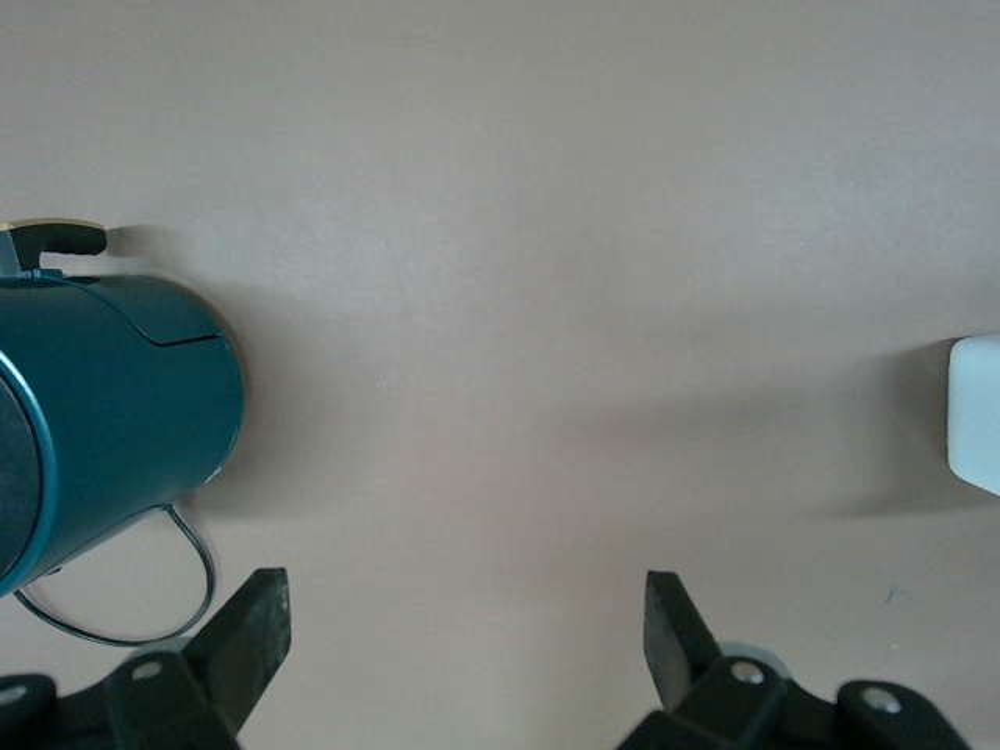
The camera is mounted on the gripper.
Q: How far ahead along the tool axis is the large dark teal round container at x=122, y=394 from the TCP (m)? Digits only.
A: 0.267
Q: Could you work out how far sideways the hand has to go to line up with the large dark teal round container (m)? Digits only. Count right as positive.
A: -0.263
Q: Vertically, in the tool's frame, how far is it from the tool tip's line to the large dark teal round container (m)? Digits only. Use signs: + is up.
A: 0.030
